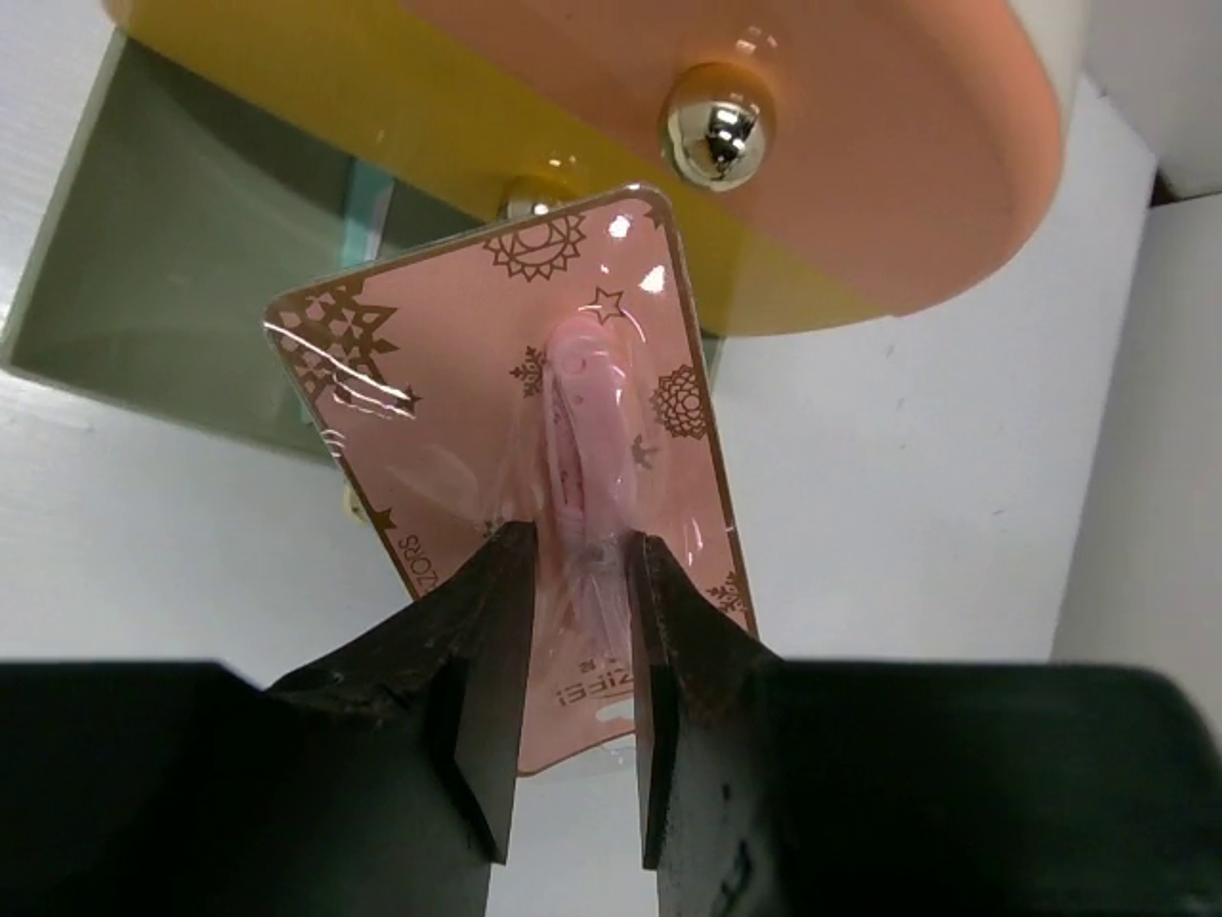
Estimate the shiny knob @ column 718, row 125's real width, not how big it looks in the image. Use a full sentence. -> To fit around the shiny knob @ column 718, row 125, the fingers should spread 0.021 meters.
